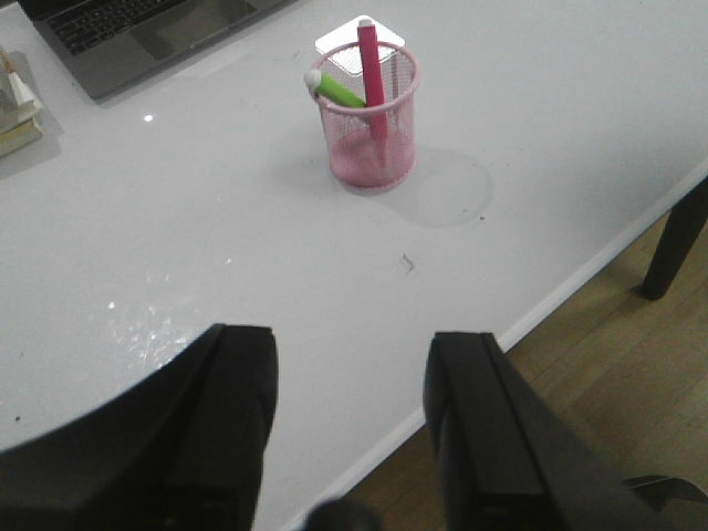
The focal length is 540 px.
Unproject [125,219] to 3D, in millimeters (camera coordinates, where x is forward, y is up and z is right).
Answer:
(500, 19, -210)

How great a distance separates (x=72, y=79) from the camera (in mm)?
633

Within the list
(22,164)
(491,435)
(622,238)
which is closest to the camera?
(491,435)

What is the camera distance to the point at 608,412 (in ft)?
3.56

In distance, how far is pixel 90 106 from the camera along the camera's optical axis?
60.1cm

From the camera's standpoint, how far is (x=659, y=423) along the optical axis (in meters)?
1.06

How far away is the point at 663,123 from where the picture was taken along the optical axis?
1.612 ft

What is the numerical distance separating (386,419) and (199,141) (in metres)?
0.34

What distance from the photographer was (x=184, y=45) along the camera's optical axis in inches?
24.86

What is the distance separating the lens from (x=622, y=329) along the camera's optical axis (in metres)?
1.18

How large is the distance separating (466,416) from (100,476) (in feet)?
0.17

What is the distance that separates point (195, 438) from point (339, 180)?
42.4 cm

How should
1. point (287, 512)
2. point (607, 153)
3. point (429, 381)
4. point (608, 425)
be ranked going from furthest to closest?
point (608, 425) → point (607, 153) → point (287, 512) → point (429, 381)

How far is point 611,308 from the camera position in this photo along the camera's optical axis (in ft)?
3.97

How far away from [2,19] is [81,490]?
2.828ft

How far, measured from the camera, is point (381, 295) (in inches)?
16.69

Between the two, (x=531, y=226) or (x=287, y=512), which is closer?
(x=287, y=512)

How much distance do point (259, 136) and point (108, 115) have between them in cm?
17.7

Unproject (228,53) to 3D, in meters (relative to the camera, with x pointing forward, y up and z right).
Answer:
(0.629, 0.216, -0.146)

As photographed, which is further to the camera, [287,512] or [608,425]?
[608,425]

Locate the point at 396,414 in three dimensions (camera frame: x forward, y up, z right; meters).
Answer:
(0.370, -0.118, 0.028)

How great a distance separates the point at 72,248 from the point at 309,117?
252mm

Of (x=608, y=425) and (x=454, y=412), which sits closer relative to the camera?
(x=454, y=412)
